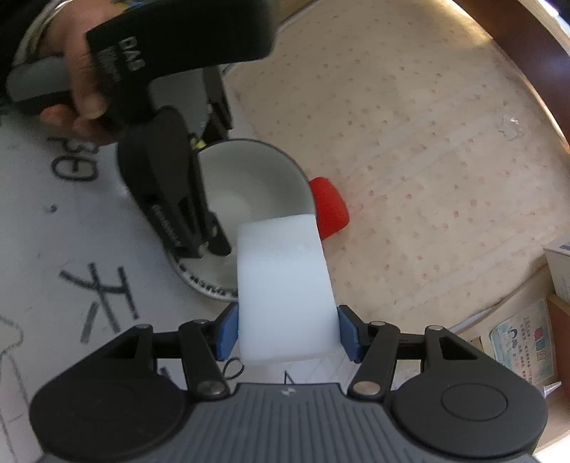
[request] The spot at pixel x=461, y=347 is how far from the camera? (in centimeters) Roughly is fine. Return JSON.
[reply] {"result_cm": 7}
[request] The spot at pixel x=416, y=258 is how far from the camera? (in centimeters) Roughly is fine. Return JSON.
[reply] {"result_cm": 34}
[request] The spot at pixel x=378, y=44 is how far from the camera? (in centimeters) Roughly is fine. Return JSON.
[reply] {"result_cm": 30}
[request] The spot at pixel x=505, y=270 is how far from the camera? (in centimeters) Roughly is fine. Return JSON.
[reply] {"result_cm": 27}
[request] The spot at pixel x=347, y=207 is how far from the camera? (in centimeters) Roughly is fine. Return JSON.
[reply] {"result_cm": 38}
